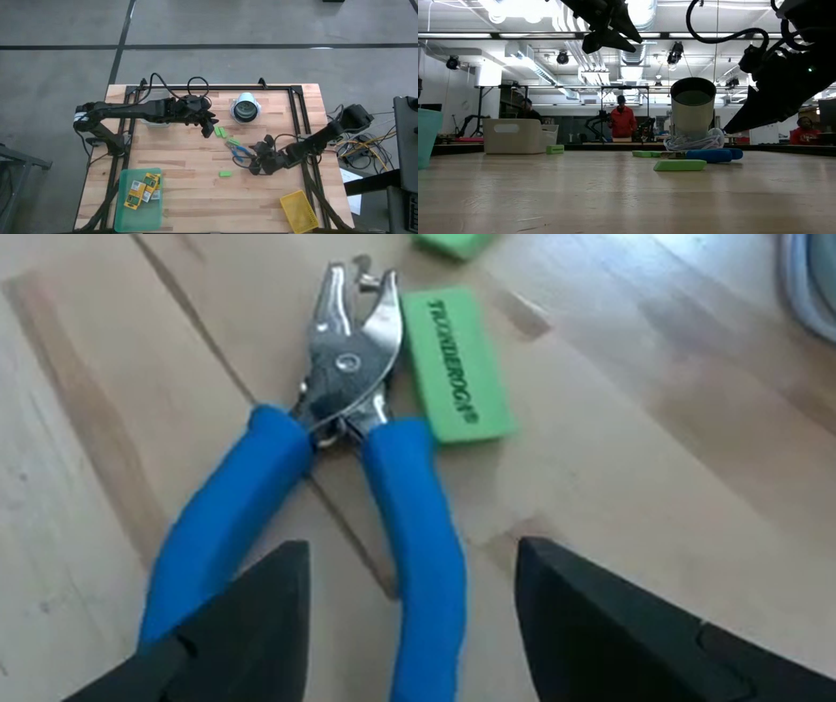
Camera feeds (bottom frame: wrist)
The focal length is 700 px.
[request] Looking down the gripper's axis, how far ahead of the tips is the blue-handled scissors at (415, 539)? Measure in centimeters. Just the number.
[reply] 3.4
